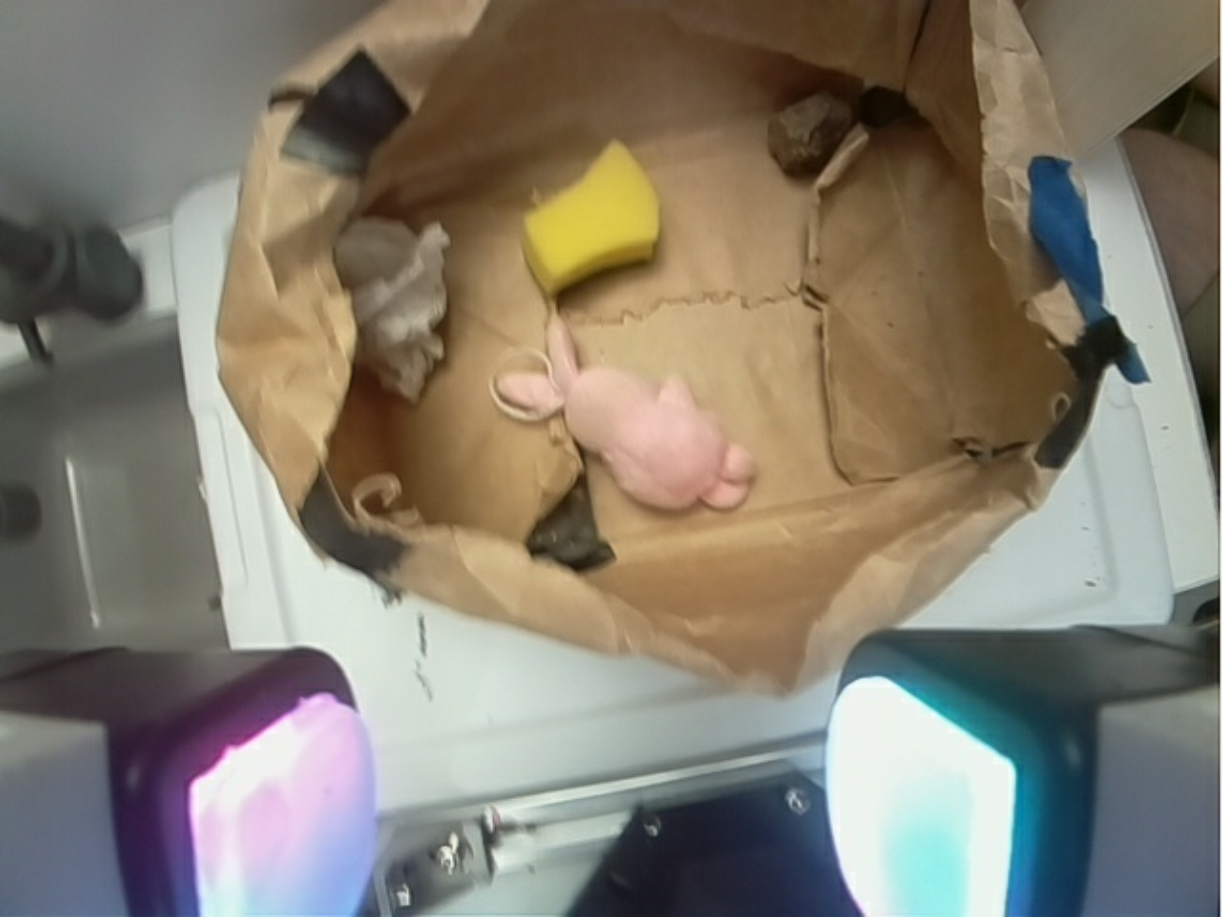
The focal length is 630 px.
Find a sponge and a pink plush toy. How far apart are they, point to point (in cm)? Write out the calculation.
Sponge: pixel (596, 228), depth ≈ 23.7 cm
Pink plush toy: pixel (663, 447), depth ≈ 22.7 cm
Difference in the image plane ≈ 8.7 cm
Depth difference = 23.7 − 22.7 = 1.0 cm
Total distance = √(difference in the image plane² + depth difference²) = √(8.7² + 1.0²) = 8.8 cm
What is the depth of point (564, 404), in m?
0.244
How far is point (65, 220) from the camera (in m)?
0.271
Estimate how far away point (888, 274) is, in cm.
26.5
